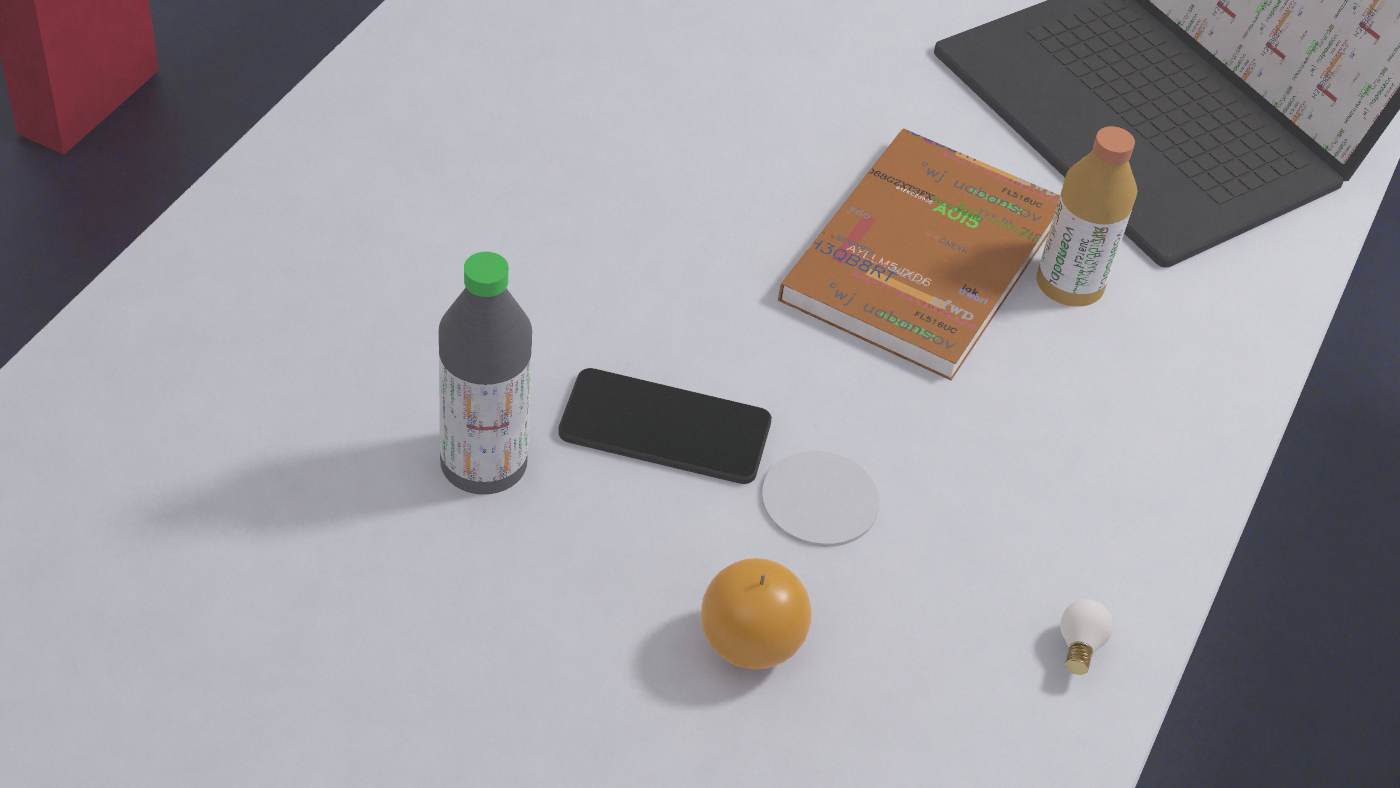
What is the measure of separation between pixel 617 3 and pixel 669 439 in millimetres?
534

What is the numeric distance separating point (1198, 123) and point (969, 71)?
0.688ft

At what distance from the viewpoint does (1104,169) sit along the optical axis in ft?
5.241

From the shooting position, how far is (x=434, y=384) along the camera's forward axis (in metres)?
1.574

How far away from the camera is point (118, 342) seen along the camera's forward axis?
157.4cm

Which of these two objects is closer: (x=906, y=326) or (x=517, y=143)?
(x=906, y=326)

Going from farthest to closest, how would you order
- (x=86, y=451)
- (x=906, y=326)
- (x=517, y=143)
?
(x=517, y=143) → (x=906, y=326) → (x=86, y=451)

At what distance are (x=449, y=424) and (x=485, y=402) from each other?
0.047m

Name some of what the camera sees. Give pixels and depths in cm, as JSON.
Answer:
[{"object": "book", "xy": [922, 253], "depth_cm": 168.7}, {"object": "laptop", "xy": [1195, 100], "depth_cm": 186.2}]

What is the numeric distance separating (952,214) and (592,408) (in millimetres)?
371

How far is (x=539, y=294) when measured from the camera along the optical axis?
164.7cm

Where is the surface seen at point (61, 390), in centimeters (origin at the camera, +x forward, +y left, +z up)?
(153.8, 47.9, 0.3)

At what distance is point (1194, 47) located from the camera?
1909 millimetres

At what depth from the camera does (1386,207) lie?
288.5 centimetres

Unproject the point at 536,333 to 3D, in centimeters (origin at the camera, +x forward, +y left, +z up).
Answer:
(161.8, 12.9, 4.8)

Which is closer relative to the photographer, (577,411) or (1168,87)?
(577,411)

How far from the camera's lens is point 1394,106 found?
176.8 cm

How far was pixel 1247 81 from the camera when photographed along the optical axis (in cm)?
187.0
